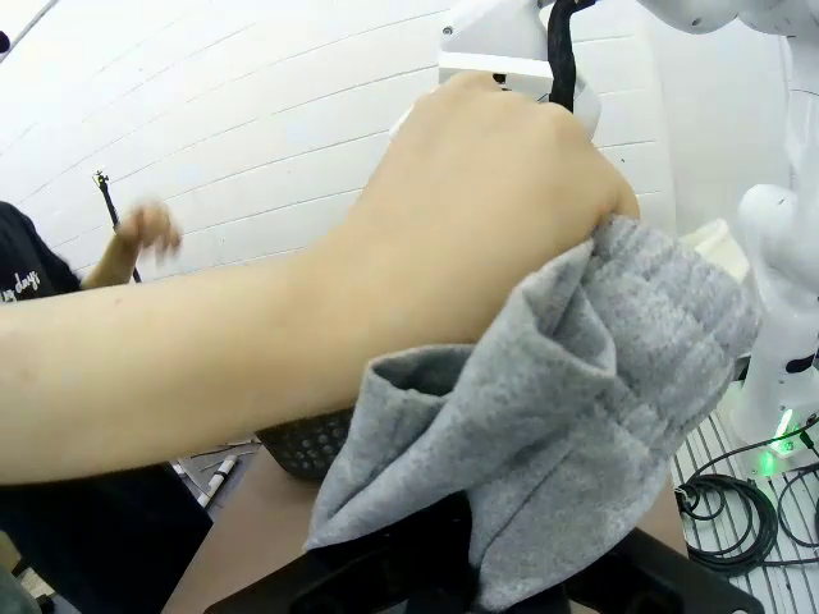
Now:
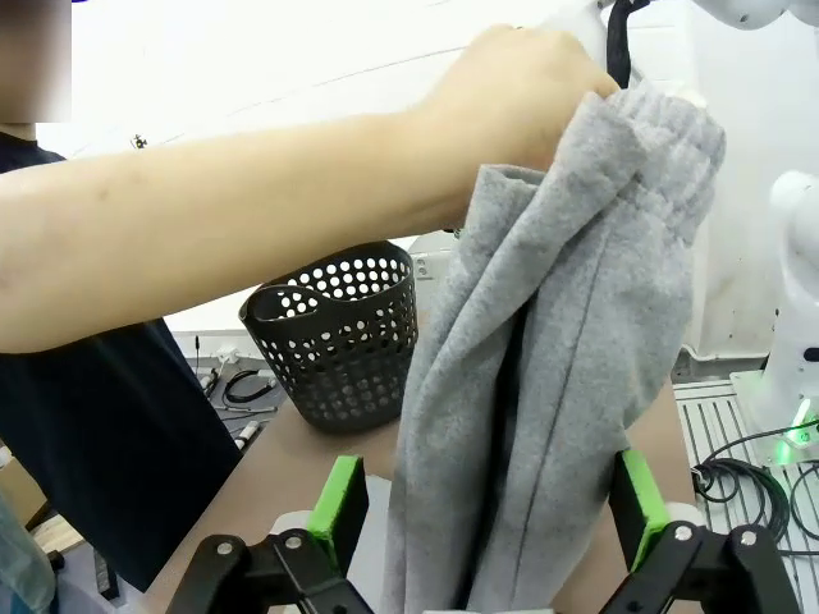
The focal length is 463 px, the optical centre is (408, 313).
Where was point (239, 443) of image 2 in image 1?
[217, 478]
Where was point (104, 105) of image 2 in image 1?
[65, 141]
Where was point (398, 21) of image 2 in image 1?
[356, 45]
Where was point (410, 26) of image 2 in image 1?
[368, 50]
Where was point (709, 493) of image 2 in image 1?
[695, 511]
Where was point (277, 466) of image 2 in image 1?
[257, 517]
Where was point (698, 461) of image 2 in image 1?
[682, 480]
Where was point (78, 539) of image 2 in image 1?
hidden
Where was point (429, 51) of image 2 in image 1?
[388, 75]
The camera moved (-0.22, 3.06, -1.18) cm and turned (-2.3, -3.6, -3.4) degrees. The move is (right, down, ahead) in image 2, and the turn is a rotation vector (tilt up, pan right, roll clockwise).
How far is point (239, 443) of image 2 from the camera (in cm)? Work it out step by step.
Match in image 1: (217, 478)
Lens distortion: too large to triangulate
Depth ≈ 200.5 cm
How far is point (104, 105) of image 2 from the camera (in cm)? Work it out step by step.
Match in image 1: (65, 141)
Lens distortion: too large to triangulate
Depth ≈ 190.3 cm
